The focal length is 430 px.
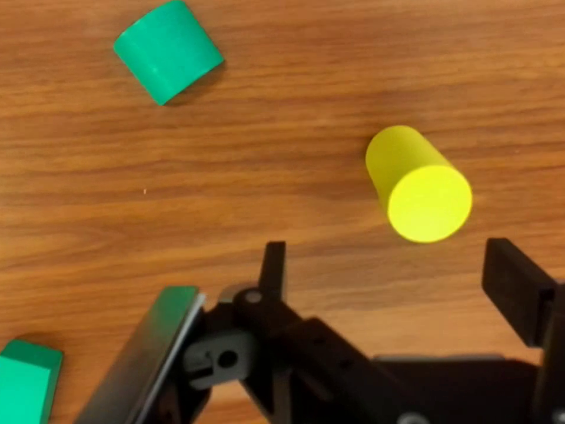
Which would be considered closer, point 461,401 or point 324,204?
point 461,401

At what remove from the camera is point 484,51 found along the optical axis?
18.5 centimetres

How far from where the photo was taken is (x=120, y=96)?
202 mm

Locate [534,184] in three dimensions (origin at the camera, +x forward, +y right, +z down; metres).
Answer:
(0.206, 0.126, -0.014)

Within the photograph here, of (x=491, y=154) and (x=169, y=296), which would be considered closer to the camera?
(x=169, y=296)

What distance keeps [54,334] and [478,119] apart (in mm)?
261

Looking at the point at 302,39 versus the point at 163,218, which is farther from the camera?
the point at 163,218

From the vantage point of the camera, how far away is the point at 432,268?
227mm

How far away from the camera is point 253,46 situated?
18.9cm

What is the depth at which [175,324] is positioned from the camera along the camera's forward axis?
0.106 metres

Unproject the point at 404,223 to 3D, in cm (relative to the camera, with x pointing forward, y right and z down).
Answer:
(16.1, 4.6, 0.4)

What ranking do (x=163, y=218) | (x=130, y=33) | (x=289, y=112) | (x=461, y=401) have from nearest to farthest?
(x=461, y=401)
(x=130, y=33)
(x=289, y=112)
(x=163, y=218)

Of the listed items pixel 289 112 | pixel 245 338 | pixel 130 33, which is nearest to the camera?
pixel 245 338

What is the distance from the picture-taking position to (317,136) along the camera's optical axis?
205 mm

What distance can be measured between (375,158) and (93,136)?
13.2 cm

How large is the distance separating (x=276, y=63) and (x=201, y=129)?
4.6 cm

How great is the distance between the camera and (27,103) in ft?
0.680

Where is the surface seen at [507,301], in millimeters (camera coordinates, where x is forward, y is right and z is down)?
(143, 77, 31)

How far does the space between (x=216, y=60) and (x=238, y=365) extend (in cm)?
12.8

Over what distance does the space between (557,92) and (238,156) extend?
0.151 m

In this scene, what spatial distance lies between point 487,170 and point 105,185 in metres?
0.188

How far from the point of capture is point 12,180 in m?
0.224

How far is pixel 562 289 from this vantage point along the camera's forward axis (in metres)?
0.118
